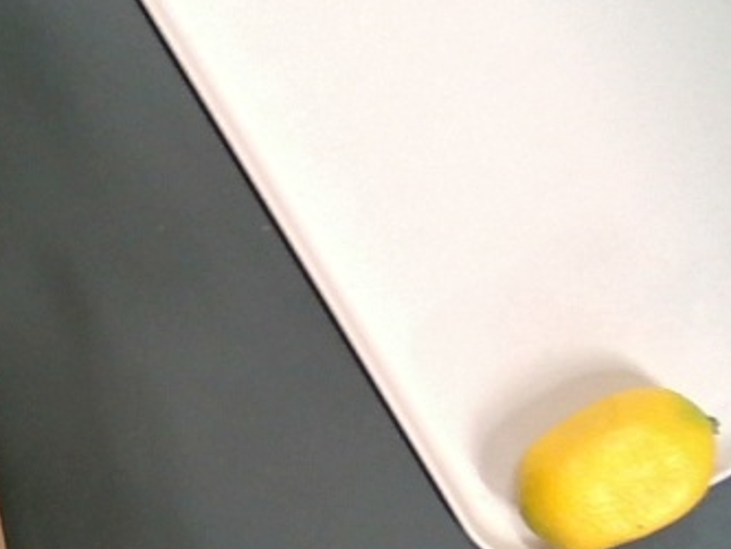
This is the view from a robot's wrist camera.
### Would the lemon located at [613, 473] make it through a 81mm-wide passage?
yes

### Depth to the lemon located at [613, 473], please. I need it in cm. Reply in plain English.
The lemon located at [613, 473] sits 32.5cm from the camera.

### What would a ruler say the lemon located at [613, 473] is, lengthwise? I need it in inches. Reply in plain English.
In the real world, the longest dimension of the lemon located at [613, 473] is about 3.3in.

